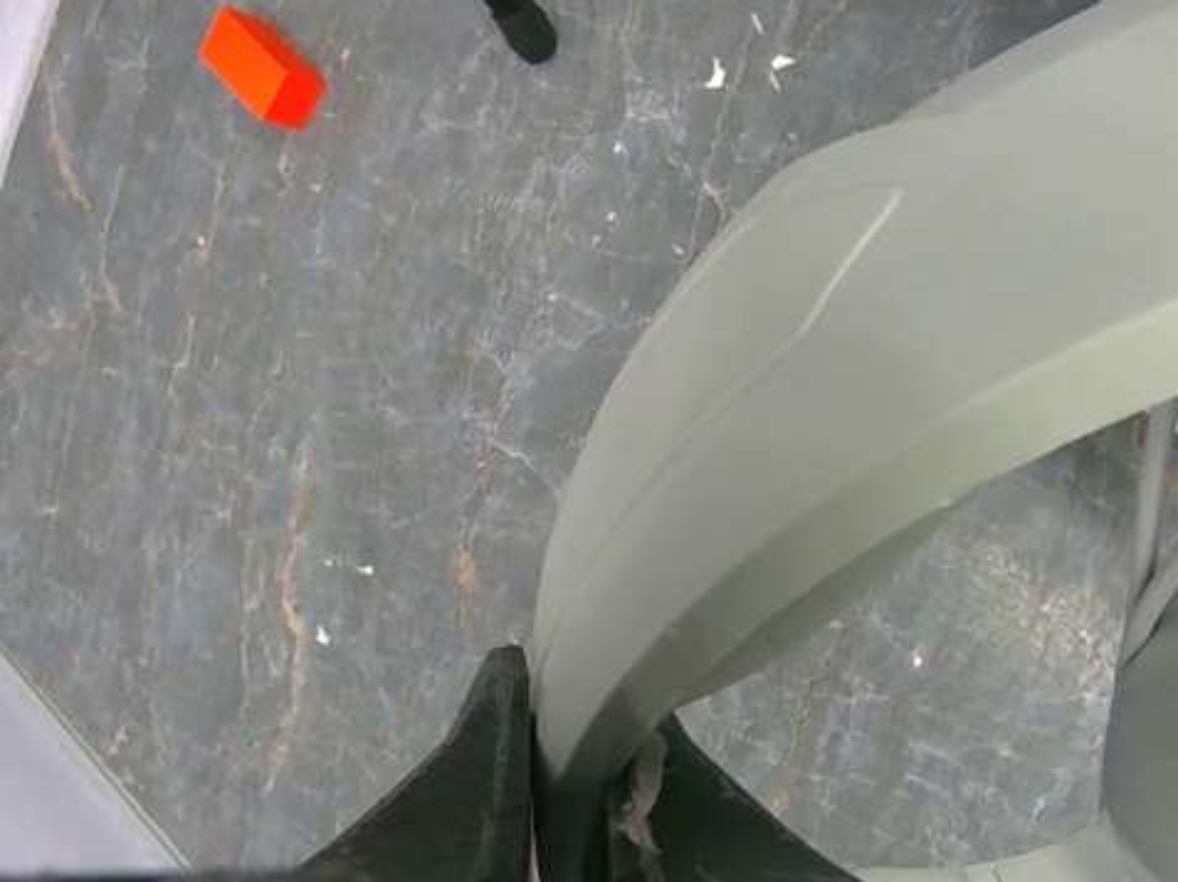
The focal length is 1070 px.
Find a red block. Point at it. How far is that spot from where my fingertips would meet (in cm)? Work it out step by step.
Where the fingertips would meet: at (575, 665), depth: about 14.9 cm
Red block: at (248, 58), depth: about 46.8 cm
Ahead = object depth - fingertip depth = 46.8 - 14.9 = 31.9 cm
Right of the fingertips: about -14.9 cm
Down from the fingertips: about -22.7 cm
Distance = sqrt(ahead^2 + right^2 + down^2) = sqrt(31.9^2 + (-14.9)^2 + (-22.7)^2) = 41.9 cm
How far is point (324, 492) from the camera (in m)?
0.517
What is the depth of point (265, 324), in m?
0.518
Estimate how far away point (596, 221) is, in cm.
42.7
